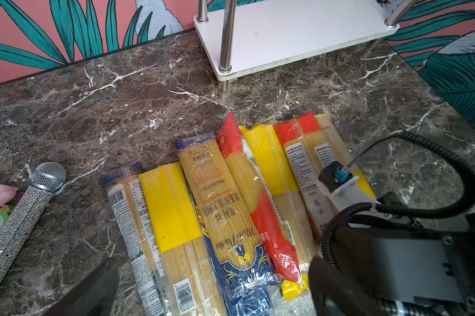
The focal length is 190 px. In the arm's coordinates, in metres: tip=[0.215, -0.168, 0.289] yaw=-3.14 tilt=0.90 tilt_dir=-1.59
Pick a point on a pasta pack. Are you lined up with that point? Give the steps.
Pasta pack: pixel (237, 154)
Spot straight below the gripper: (205, 257)
Offset right in the picture ≈ 0.060 m
Offset up in the picture ≈ 0.162 m
Picture right, in the arm's axes = (cos(yaw), sin(yaw)) = (cos(-3.14), sin(-3.14)) = (-1.000, -0.002)
Picture up, in the arm's axes = (-sin(yaw), cos(yaw)) = (0.002, -1.000)
Move = offset right * picture right + offset up * picture up = 0.060 * (-1.000, -0.002) + 0.162 * (0.002, -1.000) = (-0.060, -0.162) m
New position = tip + move = (0.215, -0.168) + (-0.060, -0.162) = (0.155, -0.330) m
Distance to move = sqrt((-0.060)^2 + (-0.162)^2) = 0.173 m
Lined up (within 0.02 m)? 0.173 >= 0.02, so no
